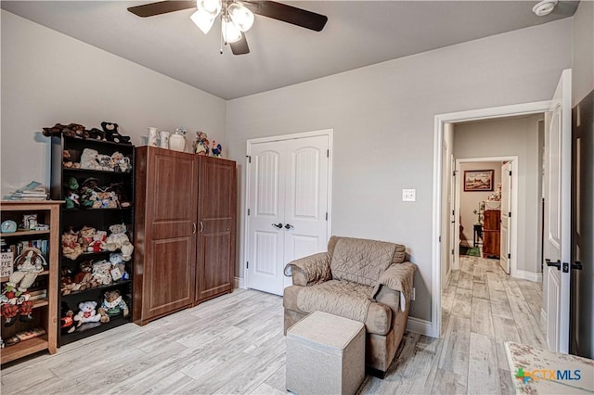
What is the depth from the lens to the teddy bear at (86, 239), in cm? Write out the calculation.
Opposite edges: (89, 226), (84, 252)
True size across the line of sight ≈ 23.9 cm
Apparent size = sqrt((89 - 84)^2 + (252 - 226)^2) = 26 px
Focal length ≈ 280 px
Depth = focal length * true size / apparent size = 280 * 23.9 / 26 = 257.4 cm
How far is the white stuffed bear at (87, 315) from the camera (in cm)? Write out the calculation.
Opposite edges: (73, 320), (100, 314)
True size across the line of sight ≈ 25.5 cm
Apparent size = sqrt((100 - 73)^2 + (320 - 314)^2) = 28 px
Depth = focal length * true size / apparent size = 280 * 25.5 / 28 = 255.0 cm
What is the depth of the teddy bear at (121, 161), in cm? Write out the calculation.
Opposite edges: (111, 161), (131, 161)
True size across the line of sight ≈ 19.8 cm
Apparent size = 131 - 111 = 20 px
Depth = focal length * true size / apparent size = 280 * 19.8 / 20 = 277.2 cm
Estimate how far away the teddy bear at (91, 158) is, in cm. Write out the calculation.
Opposite edges: (90, 148), (90, 169)
True size across the line of sight ≈ 19.2 cm
Apparent size = 169 - 148 = 21 px
Depth = focal length * true size / apparent size = 280 * 19.2 / 21 = 256.0 cm
